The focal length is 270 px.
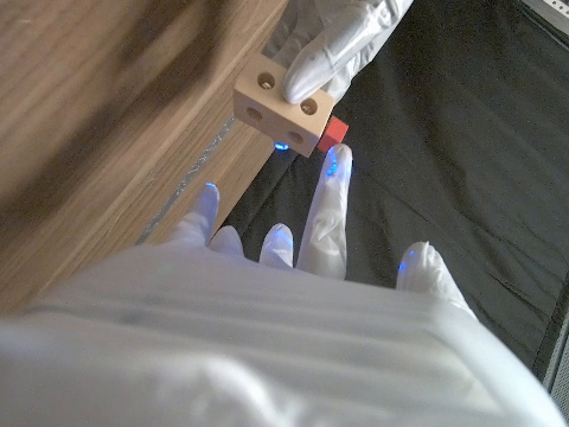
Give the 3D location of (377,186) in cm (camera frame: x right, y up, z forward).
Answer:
(23.6, 6.2, 66.2)

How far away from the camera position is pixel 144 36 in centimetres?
20.2

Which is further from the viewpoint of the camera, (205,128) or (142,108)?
(205,128)

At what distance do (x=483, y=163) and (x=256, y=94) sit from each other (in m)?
0.77

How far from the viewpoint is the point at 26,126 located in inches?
6.55

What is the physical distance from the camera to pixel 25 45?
14.6 centimetres

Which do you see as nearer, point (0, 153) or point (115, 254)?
point (0, 153)

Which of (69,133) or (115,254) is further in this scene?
(115,254)

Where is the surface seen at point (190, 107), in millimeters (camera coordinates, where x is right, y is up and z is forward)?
(-100, 105, 292)

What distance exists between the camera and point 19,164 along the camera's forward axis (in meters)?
0.17

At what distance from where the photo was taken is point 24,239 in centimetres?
20.4

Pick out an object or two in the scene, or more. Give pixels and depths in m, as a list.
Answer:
- block (283, 107): 0.165 m

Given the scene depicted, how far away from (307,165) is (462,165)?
16.45 inches

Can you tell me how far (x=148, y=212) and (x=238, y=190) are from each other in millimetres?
268

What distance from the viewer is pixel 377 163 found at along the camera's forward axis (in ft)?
2.21

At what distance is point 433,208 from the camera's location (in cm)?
66.1

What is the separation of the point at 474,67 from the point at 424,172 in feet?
1.17

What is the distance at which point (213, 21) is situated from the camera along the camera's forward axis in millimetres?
256
